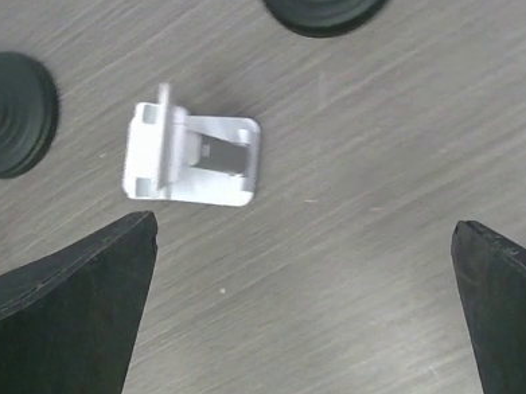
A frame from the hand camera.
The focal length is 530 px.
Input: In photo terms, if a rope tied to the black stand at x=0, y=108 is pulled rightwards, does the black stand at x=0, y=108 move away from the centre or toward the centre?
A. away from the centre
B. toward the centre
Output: B
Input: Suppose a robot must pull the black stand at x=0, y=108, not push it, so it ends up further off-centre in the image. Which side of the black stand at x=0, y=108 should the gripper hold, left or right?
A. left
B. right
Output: A
